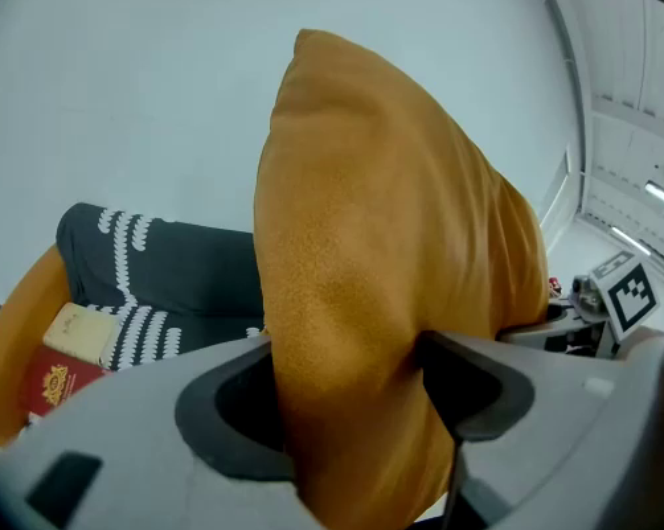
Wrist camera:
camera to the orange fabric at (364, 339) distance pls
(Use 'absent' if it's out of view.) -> 58 mm
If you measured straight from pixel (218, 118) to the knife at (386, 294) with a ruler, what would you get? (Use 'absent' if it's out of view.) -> absent
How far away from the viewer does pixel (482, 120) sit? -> 566 mm
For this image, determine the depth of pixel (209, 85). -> 381 mm
